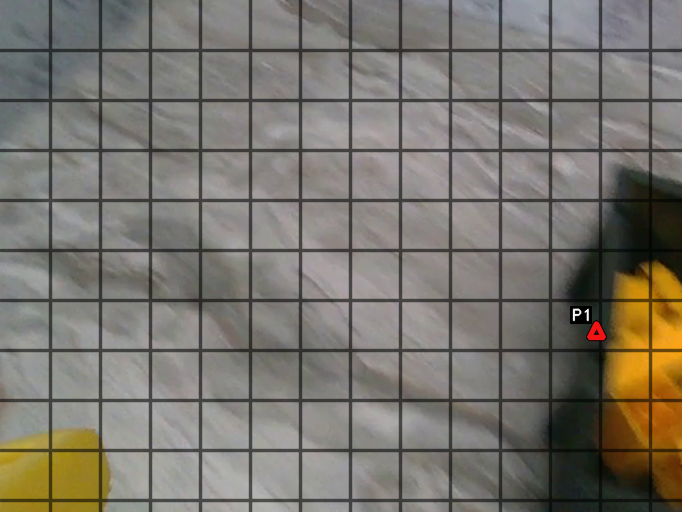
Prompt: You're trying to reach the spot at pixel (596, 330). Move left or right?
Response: right

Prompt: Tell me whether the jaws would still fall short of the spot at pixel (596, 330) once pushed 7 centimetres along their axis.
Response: yes

